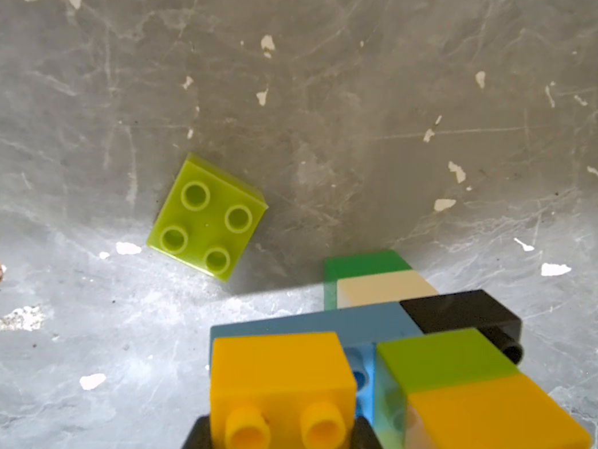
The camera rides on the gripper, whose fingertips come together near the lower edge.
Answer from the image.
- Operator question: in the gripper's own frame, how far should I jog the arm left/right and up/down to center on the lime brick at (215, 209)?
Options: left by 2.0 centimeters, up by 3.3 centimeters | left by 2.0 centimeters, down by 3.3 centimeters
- left by 2.0 centimeters, up by 3.3 centimeters
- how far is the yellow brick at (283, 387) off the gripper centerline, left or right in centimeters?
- Right by 0.2 centimeters.
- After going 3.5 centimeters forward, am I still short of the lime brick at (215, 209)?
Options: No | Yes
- Yes
